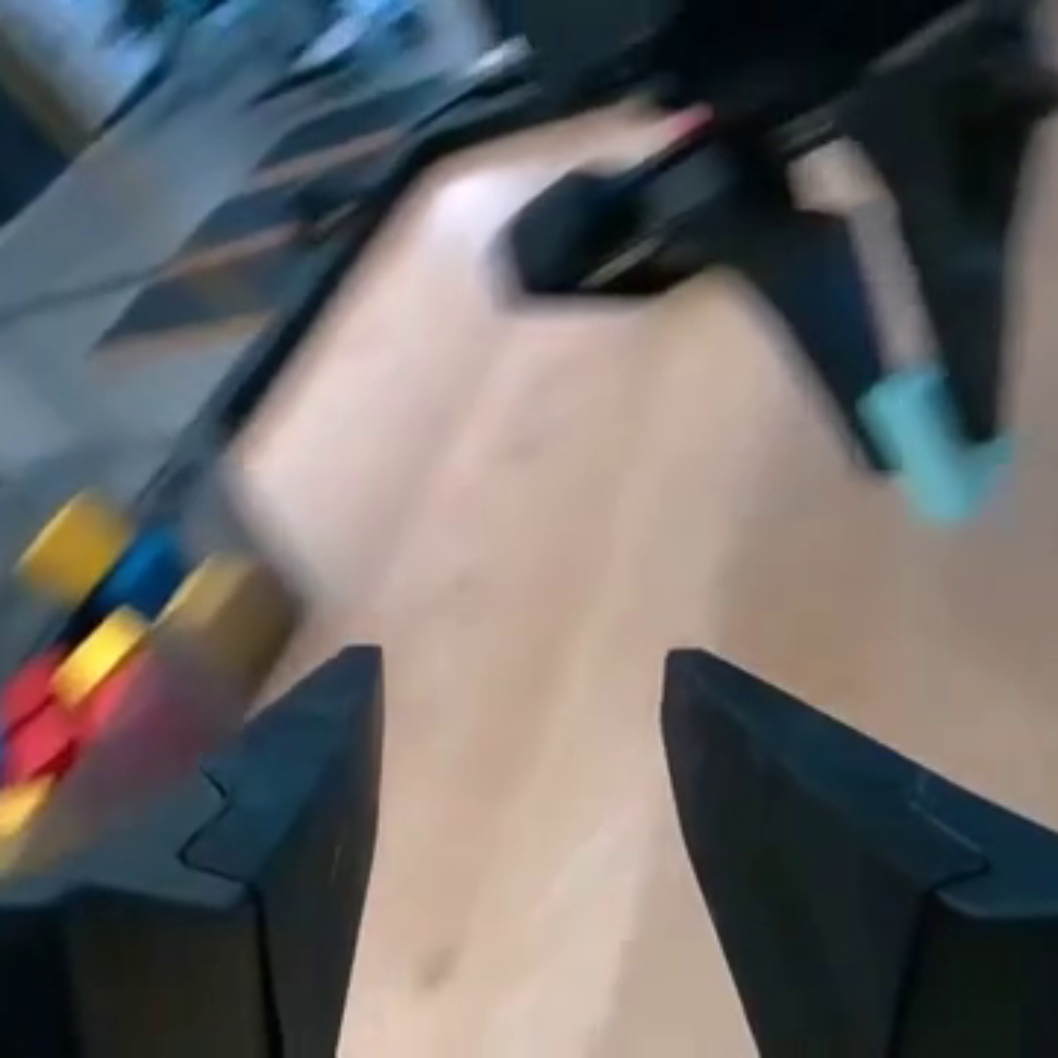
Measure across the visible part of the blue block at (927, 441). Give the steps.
Actual size ~ 3.7 cm
Edge pixels: (876, 388), (984, 500)
Size in the image = sqrt((984 - 876)**2 + (500 - 388)**2) = 156 px
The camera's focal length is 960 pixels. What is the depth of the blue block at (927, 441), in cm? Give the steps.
Depth = focal length * actual size / size in the image = 960 * 3.7 / 156 = 22.8 cm
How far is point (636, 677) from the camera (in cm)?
30.4
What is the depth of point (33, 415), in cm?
326.6
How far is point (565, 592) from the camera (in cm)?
34.5
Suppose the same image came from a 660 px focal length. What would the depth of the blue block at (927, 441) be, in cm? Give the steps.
Depth = focal length * actual size / size in the image = 660 * 3.7 / 156 = 15.7 cm
